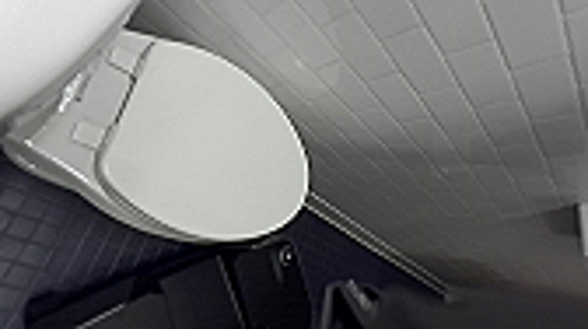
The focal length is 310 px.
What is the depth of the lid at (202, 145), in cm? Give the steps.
Physical size ≈ 40.5 cm
Edges: (127, 108), (302, 195)
Apparent size = √((302 − 127)² + (195 − 108)²) = 195 px
Depth = focal length × physical size / apparent size = 310 × 40.5 / 195 = 64.4 cm
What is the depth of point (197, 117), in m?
0.60
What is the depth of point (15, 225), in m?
0.75
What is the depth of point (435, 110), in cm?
65.9
